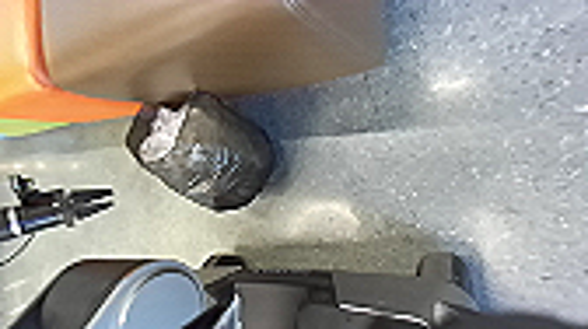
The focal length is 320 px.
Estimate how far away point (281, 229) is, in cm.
85.0
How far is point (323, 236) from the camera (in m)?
0.783
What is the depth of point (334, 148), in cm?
75.9
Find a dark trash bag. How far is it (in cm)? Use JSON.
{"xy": [211, 159], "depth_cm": 65.5}
